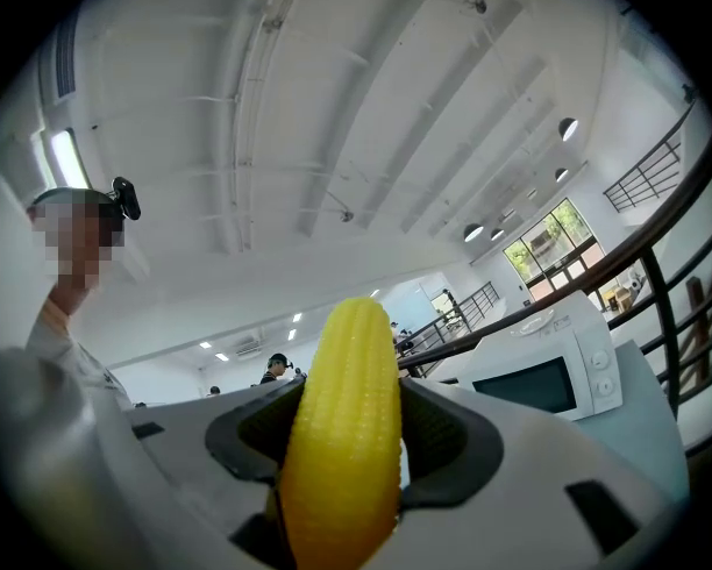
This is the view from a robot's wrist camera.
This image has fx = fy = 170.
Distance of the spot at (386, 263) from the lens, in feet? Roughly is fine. 13
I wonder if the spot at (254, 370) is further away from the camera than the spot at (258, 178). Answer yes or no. Yes
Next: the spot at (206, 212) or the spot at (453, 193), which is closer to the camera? spot at (206, 212)
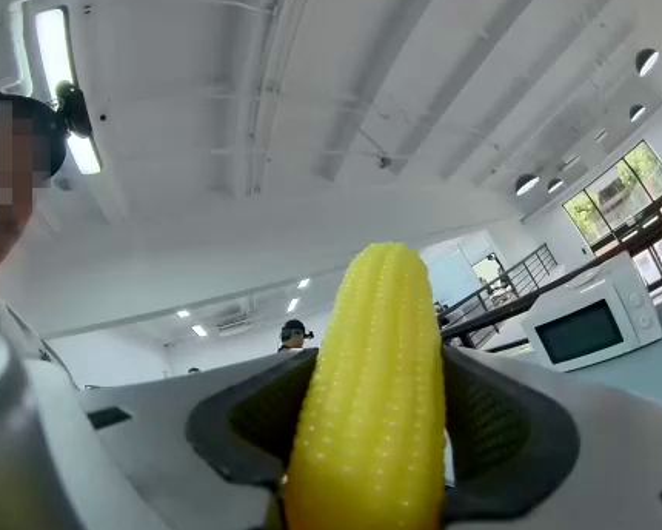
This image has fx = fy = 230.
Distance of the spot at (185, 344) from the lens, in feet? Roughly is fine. 20
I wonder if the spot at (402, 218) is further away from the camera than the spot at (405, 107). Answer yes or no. Yes
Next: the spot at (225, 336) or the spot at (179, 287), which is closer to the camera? spot at (179, 287)
